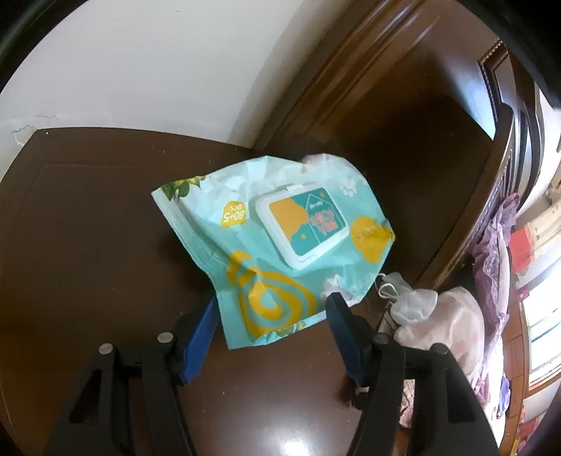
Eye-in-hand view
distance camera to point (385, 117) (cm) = 19.4
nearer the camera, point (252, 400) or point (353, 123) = point (252, 400)
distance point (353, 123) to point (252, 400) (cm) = 26.9
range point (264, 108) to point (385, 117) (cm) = 13.9
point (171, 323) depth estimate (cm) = 11.7
